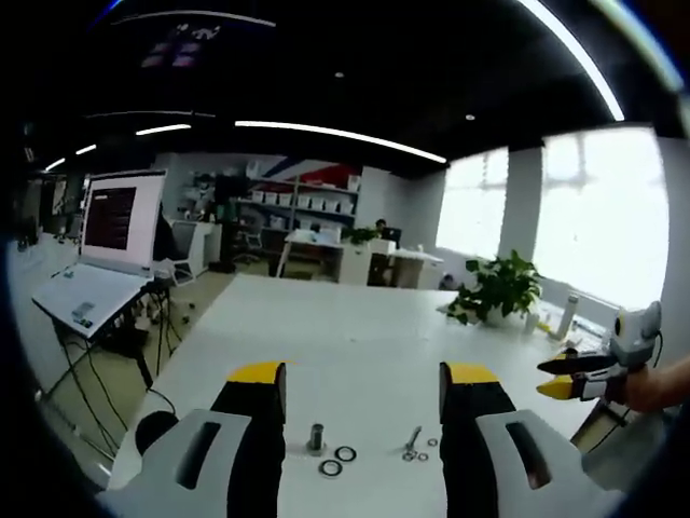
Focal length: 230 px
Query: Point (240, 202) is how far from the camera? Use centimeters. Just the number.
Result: 503.0
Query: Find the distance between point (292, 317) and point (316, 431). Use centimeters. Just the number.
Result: 52.7
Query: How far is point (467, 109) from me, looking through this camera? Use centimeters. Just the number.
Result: 251.4
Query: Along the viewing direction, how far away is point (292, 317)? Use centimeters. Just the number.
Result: 75.1
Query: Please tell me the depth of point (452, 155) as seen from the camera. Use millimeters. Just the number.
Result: 4275
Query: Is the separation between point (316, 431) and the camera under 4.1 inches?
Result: No
